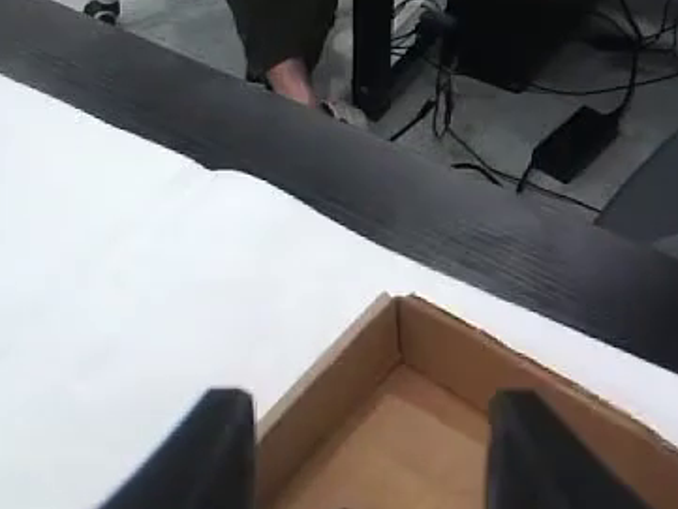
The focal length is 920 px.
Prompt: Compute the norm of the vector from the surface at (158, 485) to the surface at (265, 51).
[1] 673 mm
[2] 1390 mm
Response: 2

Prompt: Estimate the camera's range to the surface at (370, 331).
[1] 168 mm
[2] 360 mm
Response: 2

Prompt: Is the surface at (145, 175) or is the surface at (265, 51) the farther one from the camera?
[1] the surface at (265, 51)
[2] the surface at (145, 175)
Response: 1

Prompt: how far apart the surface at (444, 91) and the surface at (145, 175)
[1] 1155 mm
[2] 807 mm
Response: 1

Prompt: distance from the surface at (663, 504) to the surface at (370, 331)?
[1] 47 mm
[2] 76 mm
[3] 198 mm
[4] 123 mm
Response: 4

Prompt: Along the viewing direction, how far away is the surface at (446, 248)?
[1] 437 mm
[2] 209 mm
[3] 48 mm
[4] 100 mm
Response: 1

